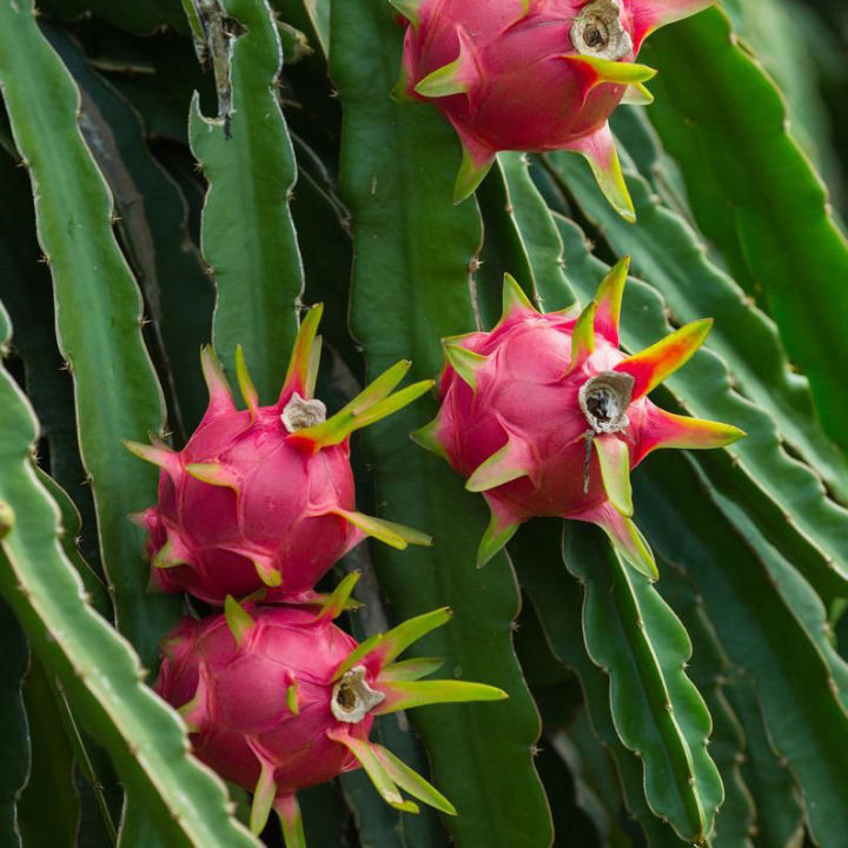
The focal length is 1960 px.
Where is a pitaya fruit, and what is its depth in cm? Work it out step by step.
Position in the image: (302, 701)
Edges: (158, 682), (504, 696)
Size in pixels = √((504 − 158)² + (696 − 682)²) = 346 px
Real size ≈ 15.5 cm
Distance = focal length × real size / size in pixels = 1960 × 15.5 / 346 = 87.8 cm
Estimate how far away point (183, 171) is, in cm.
114.4
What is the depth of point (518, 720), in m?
0.983
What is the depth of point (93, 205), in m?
0.995
